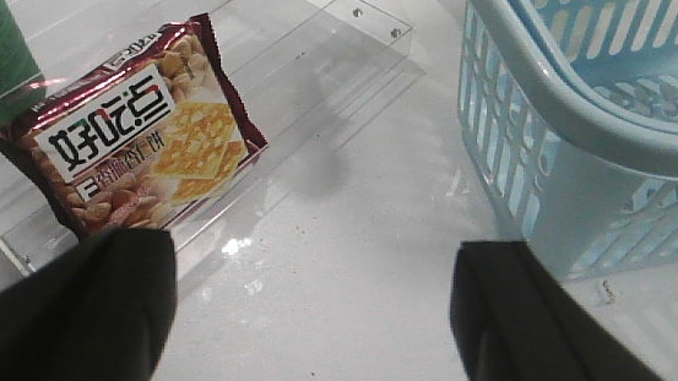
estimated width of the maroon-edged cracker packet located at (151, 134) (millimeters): 138
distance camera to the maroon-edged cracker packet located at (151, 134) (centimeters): 37.6
